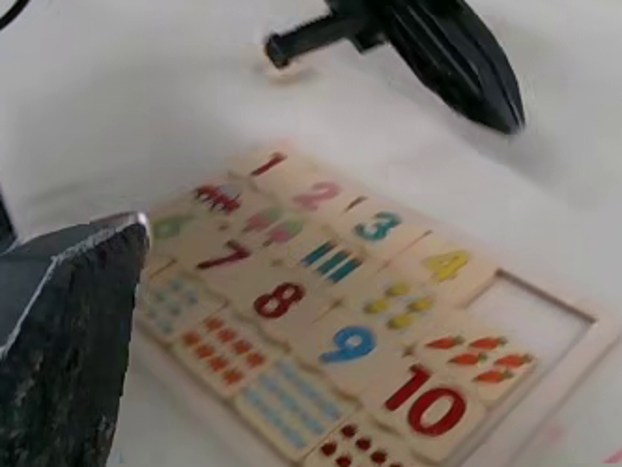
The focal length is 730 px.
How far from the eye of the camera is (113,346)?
8.9 centimetres

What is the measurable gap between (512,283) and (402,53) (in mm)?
106

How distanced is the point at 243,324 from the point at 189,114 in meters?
0.17

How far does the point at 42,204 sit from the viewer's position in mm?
363

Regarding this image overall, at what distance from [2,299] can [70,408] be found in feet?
0.05

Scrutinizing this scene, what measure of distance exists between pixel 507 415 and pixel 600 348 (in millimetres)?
46

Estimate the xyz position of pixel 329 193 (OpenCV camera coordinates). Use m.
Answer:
(0.009, -0.019, 0.335)

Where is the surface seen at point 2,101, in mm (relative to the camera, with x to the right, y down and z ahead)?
(-194, -83, 457)

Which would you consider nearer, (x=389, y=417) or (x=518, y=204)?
(x=389, y=417)

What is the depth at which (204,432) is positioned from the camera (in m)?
0.25

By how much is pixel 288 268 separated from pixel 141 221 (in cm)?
19.8

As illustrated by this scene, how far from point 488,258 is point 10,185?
0.811ft

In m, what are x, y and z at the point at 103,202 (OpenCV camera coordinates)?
(-0.102, -0.015, 0.358)

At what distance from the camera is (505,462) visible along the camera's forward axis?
22.3 cm

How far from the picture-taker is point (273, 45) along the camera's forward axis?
30.6 cm

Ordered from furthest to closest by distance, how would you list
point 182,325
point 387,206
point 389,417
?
point 387,206
point 182,325
point 389,417

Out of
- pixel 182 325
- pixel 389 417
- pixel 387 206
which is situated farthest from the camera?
pixel 387 206

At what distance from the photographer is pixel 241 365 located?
263mm

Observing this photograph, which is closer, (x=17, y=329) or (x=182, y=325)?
(x=17, y=329)

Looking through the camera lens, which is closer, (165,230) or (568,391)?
(568,391)

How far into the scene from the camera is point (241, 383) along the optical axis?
257 millimetres

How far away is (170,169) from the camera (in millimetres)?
373

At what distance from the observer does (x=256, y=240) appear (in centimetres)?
31.5
